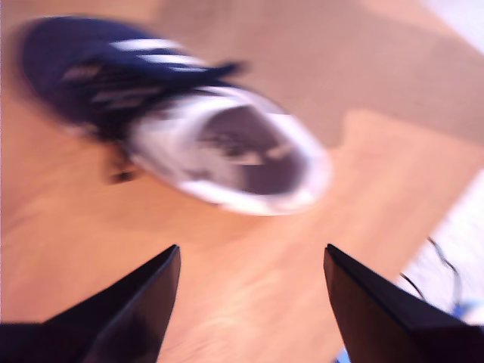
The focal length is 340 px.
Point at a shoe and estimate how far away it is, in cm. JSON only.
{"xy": [175, 113], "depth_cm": 20.9}
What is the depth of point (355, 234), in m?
0.30
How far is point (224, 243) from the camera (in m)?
0.30
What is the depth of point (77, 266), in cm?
30.3
